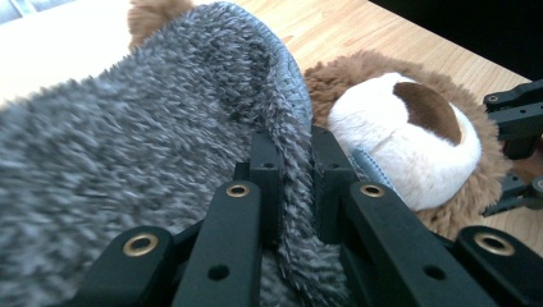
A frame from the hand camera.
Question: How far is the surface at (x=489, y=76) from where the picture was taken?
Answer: approx. 12.3 inches

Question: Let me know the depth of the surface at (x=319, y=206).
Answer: approx. 3.4 inches

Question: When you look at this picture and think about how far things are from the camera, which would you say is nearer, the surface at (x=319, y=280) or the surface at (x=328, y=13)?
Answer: the surface at (x=319, y=280)

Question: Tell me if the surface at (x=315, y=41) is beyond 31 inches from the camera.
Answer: nope

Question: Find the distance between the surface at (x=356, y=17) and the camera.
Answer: approx. 14.4 inches

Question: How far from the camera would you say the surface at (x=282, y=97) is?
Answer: approx. 4.2 inches

